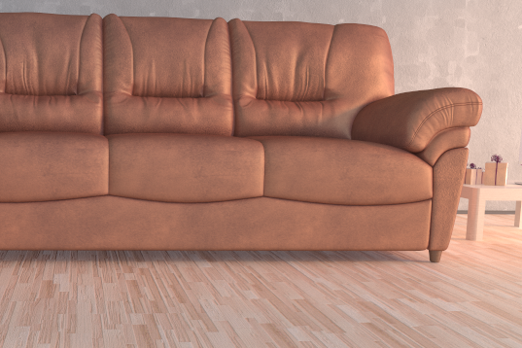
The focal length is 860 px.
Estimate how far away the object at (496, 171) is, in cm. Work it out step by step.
Edge pixels: (495, 154), (495, 185)
Real size ≈ 14.5 cm
Size in pixels = 185 - 154 = 31 px
Depth = focal length * real size / size in pixels = 860 * 14.5 / 31 = 402.3 cm
